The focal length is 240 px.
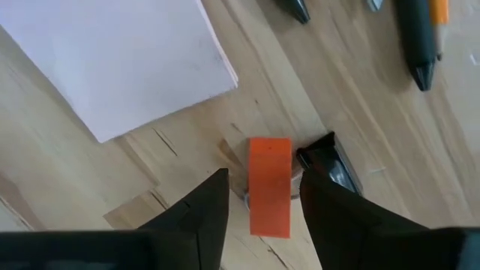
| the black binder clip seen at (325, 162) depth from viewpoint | 0.11 m |
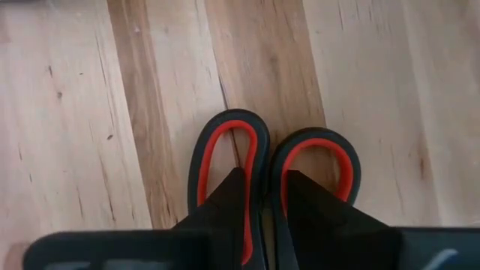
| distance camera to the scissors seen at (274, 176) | 0.09 m |
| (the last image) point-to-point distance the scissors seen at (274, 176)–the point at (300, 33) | 0.05 m |
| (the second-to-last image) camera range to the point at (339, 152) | 0.11 m |
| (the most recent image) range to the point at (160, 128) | 0.09 m |
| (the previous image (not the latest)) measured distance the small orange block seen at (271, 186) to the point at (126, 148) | 0.08 m |
